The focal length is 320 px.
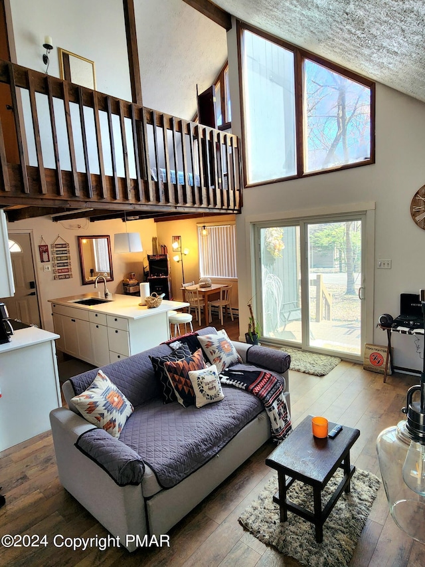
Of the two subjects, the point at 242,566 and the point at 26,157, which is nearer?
the point at 242,566

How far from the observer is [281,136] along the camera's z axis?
4551mm

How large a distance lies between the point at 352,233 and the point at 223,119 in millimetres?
3935

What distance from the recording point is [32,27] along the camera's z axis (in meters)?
3.83

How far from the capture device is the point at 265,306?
5.14 m

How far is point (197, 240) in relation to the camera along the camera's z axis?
25.1 ft

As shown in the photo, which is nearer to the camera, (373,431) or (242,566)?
(242,566)

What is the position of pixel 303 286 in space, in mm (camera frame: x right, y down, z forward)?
(1315, 38, 4574)

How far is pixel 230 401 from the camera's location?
248cm

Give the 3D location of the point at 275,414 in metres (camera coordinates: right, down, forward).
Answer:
(0.51, 1.06, 2.57)

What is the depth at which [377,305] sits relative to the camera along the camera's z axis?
3.93 meters

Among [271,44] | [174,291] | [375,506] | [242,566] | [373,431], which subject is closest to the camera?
[242,566]

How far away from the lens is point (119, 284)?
7.41 metres

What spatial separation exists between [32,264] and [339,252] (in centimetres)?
522

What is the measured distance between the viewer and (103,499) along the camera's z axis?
1809 millimetres

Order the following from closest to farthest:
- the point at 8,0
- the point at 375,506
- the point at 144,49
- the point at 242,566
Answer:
the point at 242,566
the point at 375,506
the point at 8,0
the point at 144,49

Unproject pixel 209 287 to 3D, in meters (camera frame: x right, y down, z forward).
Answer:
(-0.06, 0.08, 6.59)

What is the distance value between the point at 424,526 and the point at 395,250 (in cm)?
373

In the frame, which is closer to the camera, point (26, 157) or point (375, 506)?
point (375, 506)

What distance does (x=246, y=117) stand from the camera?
4.85 metres

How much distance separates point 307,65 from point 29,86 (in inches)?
134

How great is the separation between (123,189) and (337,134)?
2784mm

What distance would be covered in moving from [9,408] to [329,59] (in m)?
5.02
